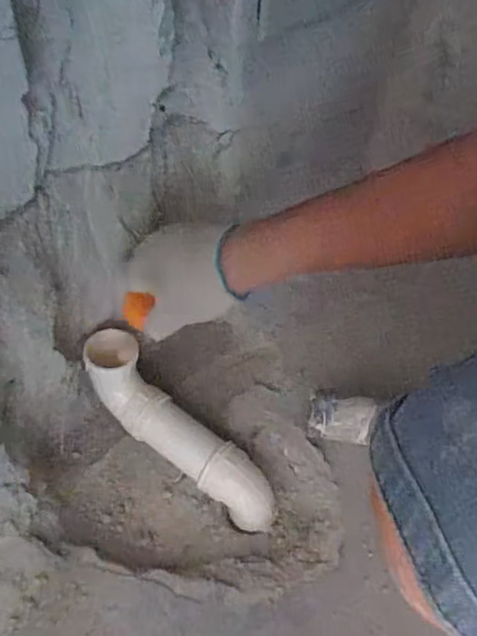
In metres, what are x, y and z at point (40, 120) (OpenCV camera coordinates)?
(-0.139, -0.138, 0.368)

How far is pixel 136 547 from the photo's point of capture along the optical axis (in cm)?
54.3

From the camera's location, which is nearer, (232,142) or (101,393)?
(232,142)

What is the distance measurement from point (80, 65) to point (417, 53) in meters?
0.39

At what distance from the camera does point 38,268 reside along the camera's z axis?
456 mm

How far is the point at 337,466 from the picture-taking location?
0.59 m

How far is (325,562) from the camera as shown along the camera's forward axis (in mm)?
533

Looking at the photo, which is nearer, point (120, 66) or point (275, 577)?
point (120, 66)

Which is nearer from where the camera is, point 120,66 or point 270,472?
point 120,66

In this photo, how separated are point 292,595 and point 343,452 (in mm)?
150

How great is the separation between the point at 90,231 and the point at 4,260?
0.11 meters

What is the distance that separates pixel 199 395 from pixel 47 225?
0.31 meters

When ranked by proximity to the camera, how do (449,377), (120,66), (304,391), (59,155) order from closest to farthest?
(449,377)
(120,66)
(59,155)
(304,391)

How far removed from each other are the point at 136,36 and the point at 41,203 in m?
0.16

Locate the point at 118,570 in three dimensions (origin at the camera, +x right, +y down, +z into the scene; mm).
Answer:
(-111, 232, 508)

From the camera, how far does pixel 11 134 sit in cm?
35.2

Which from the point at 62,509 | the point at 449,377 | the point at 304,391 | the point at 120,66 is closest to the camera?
the point at 449,377

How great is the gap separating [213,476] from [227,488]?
0.063 ft

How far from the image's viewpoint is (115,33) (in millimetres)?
363

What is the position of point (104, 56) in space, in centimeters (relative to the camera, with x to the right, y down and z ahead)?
(-9.6, -18.8, 37.7)

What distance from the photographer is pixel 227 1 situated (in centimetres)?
40.9

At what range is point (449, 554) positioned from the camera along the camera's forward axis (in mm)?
182

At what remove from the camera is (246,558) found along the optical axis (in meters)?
0.54
